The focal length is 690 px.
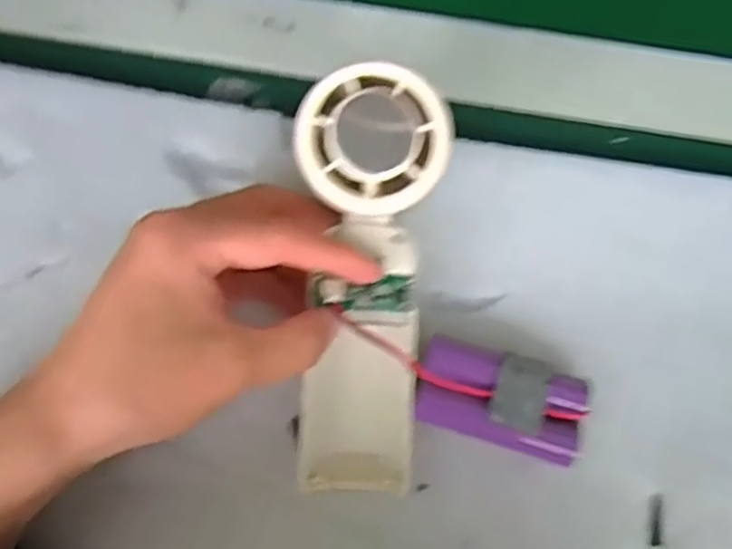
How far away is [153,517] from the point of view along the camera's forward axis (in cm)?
27.4

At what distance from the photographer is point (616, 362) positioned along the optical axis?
29.0 cm

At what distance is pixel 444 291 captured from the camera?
0.292 metres

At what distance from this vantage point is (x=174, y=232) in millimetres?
233

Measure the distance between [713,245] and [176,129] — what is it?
0.241m

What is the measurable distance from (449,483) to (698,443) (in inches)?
4.03

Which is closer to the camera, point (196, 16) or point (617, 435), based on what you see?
point (617, 435)

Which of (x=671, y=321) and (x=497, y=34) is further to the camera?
(x=497, y=34)

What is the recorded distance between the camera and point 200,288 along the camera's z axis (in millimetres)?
234

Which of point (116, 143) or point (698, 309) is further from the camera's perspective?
point (116, 143)

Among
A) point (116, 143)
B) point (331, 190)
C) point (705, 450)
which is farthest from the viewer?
point (116, 143)

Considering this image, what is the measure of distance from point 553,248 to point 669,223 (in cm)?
4.9

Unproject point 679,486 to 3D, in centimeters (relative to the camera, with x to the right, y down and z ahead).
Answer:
(12.7, 8.6, 27.9)

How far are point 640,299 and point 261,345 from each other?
16.1 cm

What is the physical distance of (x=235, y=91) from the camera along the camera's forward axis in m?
0.326

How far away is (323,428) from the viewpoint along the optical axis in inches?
11.23

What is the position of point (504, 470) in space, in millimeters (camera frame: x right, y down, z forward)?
(58, 82, 286)

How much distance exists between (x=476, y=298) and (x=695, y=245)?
0.093 meters

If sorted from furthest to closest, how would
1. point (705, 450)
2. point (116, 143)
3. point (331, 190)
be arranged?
point (116, 143) > point (705, 450) > point (331, 190)

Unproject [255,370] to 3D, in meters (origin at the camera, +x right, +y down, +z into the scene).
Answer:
(-0.039, 0.034, 0.238)

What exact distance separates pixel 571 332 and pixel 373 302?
0.088m

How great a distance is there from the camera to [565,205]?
295mm

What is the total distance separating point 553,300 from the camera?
0.293 metres
